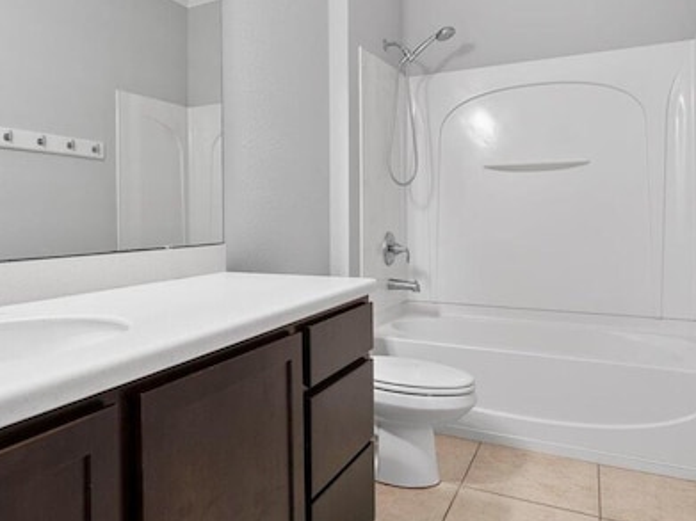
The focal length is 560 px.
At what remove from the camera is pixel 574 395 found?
242cm

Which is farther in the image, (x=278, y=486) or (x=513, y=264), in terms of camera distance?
(x=513, y=264)

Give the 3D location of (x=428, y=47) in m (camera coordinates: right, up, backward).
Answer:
(0.46, 1.26, -3.25)

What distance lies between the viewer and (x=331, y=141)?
2514mm

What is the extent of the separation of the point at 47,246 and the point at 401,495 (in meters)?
1.50

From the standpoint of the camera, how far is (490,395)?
100 inches

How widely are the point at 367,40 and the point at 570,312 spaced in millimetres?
1736

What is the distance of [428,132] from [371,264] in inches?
38.1

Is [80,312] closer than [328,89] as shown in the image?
Yes

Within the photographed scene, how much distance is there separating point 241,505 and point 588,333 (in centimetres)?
238

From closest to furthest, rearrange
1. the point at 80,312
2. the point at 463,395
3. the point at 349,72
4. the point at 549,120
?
the point at 80,312, the point at 463,395, the point at 349,72, the point at 549,120

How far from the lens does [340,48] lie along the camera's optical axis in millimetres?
2455

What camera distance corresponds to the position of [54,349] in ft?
3.23

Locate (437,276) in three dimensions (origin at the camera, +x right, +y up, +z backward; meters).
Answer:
(0.50, -0.08, -3.29)

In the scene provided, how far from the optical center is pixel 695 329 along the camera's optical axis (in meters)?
2.84

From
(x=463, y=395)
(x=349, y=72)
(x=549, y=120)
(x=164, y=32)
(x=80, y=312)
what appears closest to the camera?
(x=80, y=312)

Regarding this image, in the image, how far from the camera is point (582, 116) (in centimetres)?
297

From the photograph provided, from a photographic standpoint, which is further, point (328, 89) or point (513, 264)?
point (513, 264)

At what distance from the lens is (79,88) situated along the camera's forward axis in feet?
4.11

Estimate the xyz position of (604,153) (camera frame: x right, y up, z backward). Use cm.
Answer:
(128, 55, -295)

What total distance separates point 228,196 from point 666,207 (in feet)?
7.14

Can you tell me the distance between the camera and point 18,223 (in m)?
1.12

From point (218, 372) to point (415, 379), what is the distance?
124cm
